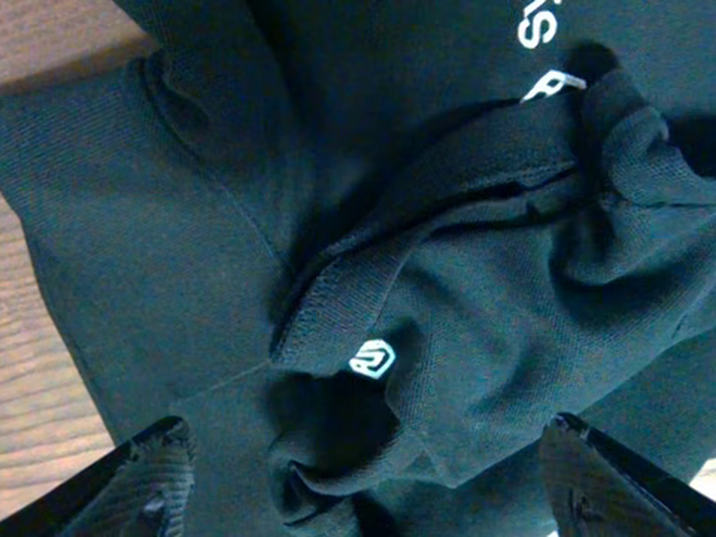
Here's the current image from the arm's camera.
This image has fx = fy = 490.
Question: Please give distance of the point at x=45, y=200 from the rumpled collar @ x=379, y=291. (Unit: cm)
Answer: 10.8 cm

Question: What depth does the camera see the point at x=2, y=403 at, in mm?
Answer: 187 mm

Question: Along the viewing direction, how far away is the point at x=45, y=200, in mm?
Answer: 151 mm

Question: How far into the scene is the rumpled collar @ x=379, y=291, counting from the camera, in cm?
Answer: 13.2 cm

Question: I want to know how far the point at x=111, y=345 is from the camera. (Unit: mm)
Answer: 172 mm

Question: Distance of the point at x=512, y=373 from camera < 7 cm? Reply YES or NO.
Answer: NO

